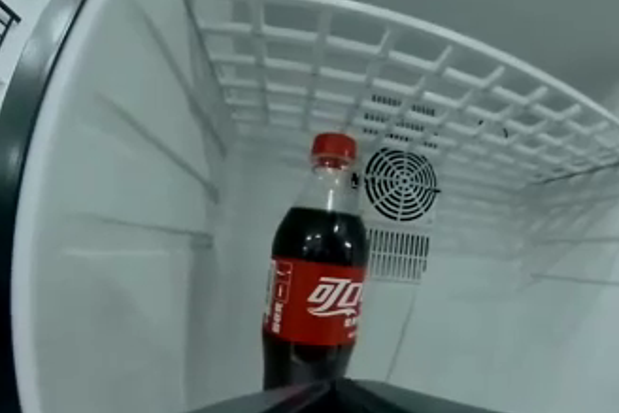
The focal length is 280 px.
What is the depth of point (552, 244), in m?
0.28
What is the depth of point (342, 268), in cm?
16.0
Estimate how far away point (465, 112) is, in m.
0.19
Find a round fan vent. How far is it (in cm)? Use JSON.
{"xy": [401, 181], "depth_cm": 28.2}
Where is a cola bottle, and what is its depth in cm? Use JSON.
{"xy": [321, 249], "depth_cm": 15.9}
